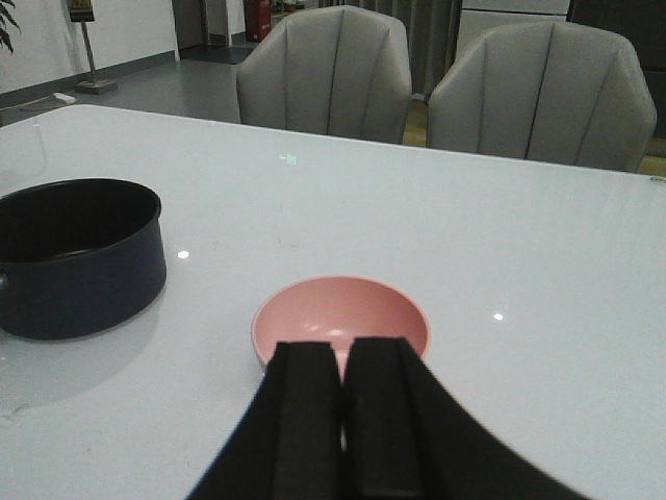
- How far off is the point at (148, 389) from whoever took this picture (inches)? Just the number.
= 15.9
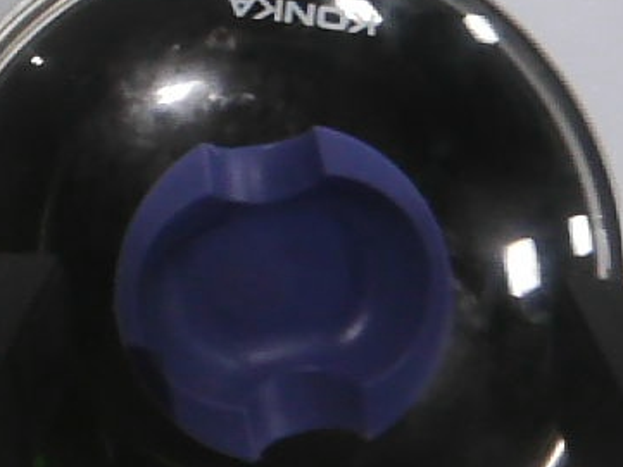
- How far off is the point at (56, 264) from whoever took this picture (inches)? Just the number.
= 4.1
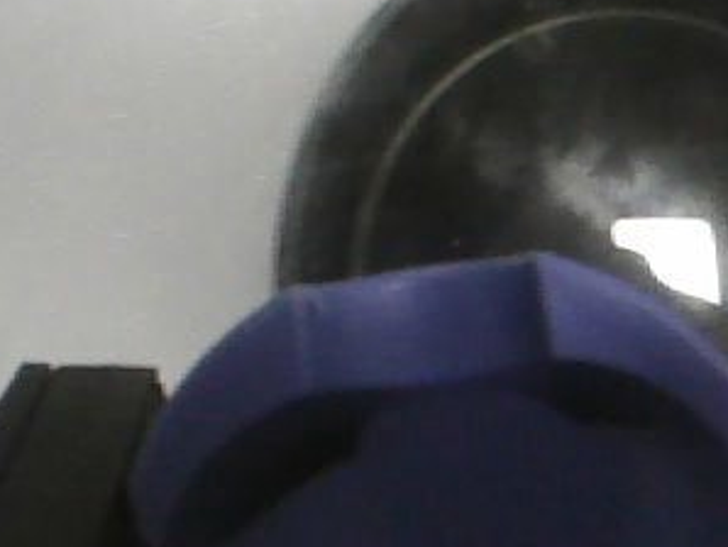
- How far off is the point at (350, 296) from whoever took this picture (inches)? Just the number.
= 3.7
